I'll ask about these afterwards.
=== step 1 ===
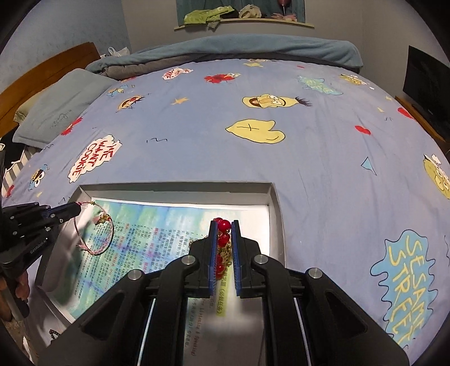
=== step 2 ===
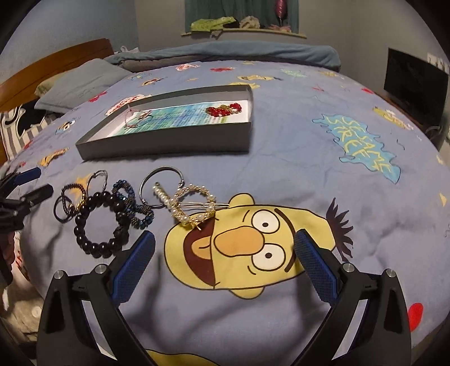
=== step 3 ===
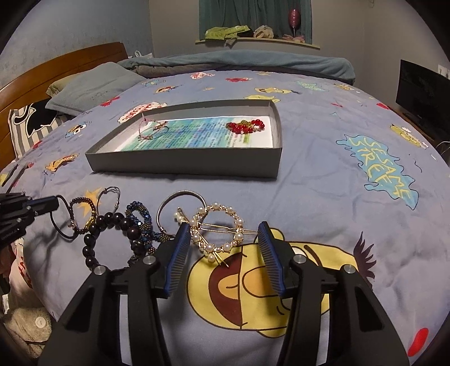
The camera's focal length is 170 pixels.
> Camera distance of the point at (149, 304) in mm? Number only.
46
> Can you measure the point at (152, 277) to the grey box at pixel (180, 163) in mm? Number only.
139
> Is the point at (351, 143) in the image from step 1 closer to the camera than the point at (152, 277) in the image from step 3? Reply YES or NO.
NO
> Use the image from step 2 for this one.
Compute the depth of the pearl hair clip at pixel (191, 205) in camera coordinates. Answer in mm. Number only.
152
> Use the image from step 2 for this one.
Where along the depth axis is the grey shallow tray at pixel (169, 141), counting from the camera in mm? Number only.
192
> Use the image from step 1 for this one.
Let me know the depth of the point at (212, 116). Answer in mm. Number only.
335
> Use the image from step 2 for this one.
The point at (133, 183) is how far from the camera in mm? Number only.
180
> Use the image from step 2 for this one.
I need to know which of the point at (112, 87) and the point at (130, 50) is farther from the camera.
point at (130, 50)
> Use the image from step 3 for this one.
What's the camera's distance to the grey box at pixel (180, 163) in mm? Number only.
186
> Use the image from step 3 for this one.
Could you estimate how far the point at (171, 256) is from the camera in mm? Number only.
77
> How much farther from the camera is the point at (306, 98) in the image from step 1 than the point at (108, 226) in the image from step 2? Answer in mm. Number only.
207
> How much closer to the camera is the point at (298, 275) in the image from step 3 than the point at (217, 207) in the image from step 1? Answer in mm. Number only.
122
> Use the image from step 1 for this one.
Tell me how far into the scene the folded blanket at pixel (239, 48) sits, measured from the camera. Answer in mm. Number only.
735
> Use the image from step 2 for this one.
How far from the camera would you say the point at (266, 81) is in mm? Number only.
461
